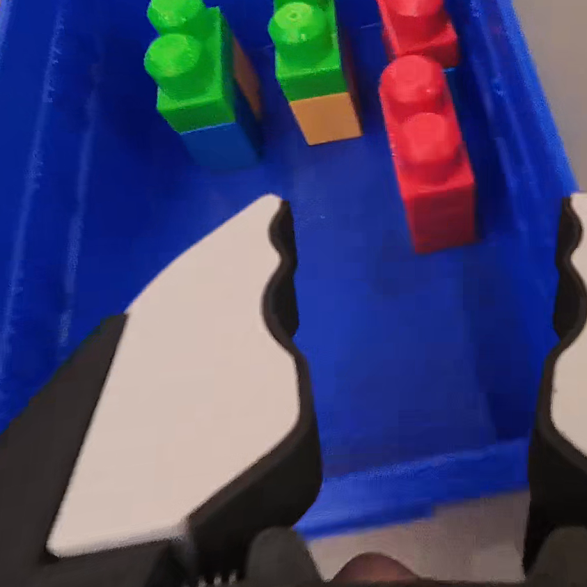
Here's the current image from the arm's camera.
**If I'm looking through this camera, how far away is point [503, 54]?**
8.1in

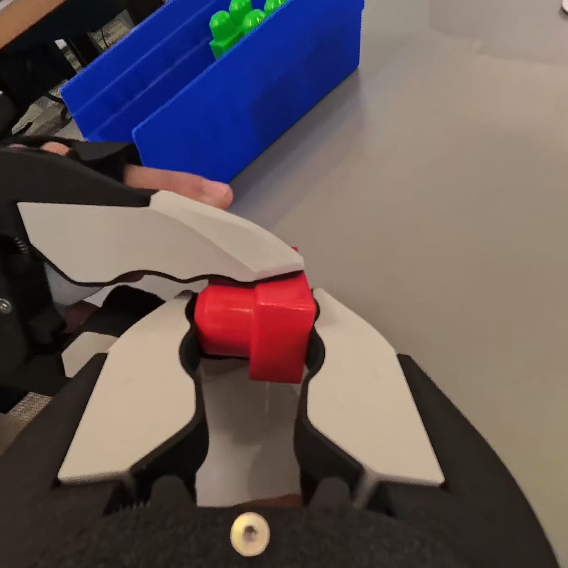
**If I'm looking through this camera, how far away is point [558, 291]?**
8.1in

